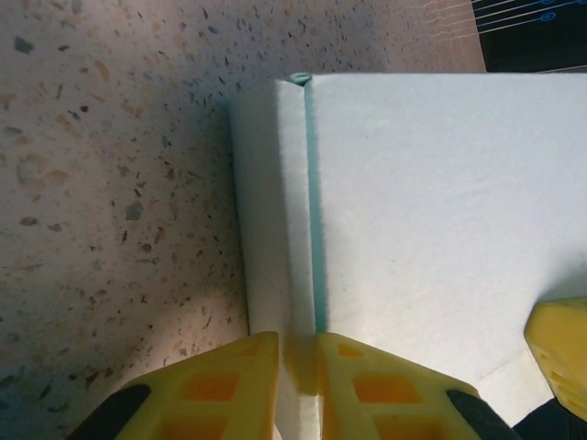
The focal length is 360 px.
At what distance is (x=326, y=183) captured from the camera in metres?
0.087

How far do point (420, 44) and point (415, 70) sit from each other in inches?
1.06

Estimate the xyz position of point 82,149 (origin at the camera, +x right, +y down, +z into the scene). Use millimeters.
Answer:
(-46, -15, 77)

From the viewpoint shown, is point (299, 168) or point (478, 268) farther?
point (478, 268)

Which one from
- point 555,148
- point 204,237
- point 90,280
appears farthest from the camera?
point 555,148

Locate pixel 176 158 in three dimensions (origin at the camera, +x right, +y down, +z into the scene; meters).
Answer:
(-0.032, -0.017, 0.097)

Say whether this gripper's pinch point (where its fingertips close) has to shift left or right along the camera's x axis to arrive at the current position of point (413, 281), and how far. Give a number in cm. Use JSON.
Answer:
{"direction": "right", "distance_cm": 3.4}

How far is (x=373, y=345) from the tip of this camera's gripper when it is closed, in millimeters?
24

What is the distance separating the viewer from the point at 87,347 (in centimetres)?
7.9

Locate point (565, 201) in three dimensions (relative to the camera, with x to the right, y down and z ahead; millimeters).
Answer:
(104, -7, 136)

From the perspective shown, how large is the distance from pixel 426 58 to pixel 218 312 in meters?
0.289

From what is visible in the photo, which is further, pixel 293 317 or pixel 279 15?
pixel 279 15

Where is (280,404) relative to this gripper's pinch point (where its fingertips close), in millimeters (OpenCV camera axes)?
(-5, 17, 5)

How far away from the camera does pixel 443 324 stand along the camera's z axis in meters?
0.116

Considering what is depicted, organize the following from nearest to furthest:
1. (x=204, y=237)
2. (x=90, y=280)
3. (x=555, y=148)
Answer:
(x=90, y=280) < (x=204, y=237) < (x=555, y=148)

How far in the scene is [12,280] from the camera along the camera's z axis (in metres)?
0.067

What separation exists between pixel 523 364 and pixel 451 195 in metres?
0.088

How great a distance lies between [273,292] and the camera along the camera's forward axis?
0.313 feet

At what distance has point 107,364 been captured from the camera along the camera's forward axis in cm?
8.3

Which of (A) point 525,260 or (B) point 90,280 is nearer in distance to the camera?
(B) point 90,280

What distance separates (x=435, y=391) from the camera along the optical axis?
62 millimetres

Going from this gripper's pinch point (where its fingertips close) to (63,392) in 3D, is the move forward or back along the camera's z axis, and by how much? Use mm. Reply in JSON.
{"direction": "back", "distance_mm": 17}

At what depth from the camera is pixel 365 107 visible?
8.8 centimetres

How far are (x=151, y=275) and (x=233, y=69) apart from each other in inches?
2.69

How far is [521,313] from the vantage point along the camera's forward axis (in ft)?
0.448

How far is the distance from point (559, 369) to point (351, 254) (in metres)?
0.107

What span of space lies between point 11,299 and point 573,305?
0.587 feet
